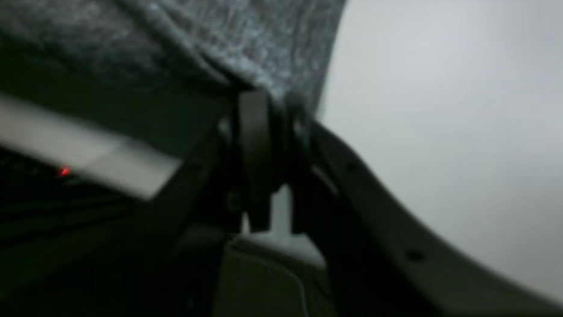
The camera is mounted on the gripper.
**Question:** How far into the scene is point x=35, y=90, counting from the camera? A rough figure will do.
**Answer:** 5 inches

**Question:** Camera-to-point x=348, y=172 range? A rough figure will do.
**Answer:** 3 inches

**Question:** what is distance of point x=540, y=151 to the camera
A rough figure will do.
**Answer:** 6 inches

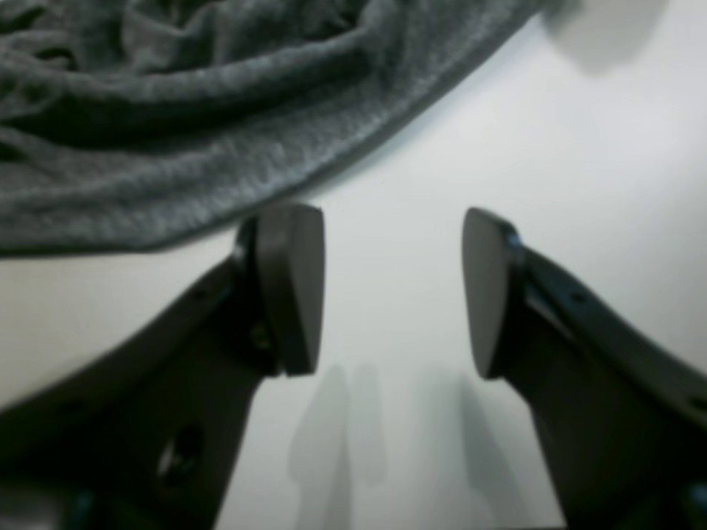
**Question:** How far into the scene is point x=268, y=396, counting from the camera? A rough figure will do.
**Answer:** 7 inches

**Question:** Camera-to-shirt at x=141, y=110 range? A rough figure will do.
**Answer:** 7 inches

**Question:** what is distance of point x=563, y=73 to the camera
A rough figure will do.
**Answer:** 8 inches

